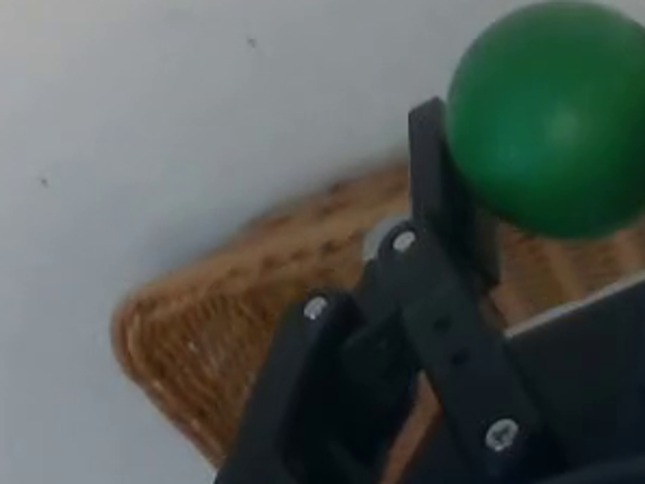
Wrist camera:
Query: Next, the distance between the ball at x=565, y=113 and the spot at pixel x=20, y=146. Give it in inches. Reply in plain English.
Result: Measured in 3D, the distance from the ball at x=565, y=113 to the spot at pixel x=20, y=146 is 14.5 inches.
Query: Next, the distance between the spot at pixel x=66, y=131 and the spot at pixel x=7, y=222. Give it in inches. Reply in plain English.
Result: Measured in 3D, the distance from the spot at pixel x=66, y=131 to the spot at pixel x=7, y=222 is 2.3 inches.
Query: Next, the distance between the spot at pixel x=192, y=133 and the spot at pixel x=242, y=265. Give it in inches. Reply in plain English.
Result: Measured in 3D, the distance from the spot at pixel x=192, y=133 to the spot at pixel x=242, y=265 is 2.8 inches.
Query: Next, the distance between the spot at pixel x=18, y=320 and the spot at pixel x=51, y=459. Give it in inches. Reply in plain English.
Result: Measured in 3D, the distance from the spot at pixel x=18, y=320 to the spot at pixel x=51, y=459 is 3.7 inches.
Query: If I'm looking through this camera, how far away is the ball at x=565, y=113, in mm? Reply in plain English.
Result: In this image, the depth of the ball at x=565, y=113 is roughly 189 millimetres.
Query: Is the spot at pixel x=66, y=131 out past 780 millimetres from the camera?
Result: no
